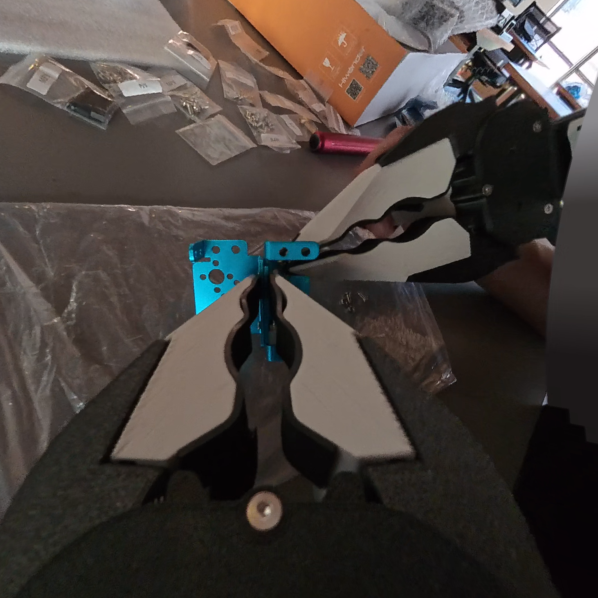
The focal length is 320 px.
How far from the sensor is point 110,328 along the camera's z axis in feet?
0.48

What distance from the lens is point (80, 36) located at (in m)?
0.22

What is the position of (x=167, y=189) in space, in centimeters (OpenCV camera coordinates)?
(-9.0, -7.4, 20.6)

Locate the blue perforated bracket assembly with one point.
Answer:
(218,276)

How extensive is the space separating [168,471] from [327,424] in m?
0.03

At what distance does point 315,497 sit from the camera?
0.16 metres

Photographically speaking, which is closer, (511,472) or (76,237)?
(76,237)

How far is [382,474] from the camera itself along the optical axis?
0.202 feet

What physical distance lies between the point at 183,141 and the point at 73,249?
4.95 inches

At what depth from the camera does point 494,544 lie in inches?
2.11

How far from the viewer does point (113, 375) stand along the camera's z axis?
0.453 feet

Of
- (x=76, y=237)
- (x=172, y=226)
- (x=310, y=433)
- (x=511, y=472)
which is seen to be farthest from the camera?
(x=511, y=472)

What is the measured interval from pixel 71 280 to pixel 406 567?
0.17m

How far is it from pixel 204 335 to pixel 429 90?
0.59 metres

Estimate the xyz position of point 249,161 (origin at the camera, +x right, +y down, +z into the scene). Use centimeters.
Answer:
(-4.3, -11.5, 26.6)

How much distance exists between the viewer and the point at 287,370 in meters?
0.19

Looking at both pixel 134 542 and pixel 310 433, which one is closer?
pixel 134 542

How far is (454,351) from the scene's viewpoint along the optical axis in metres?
0.29
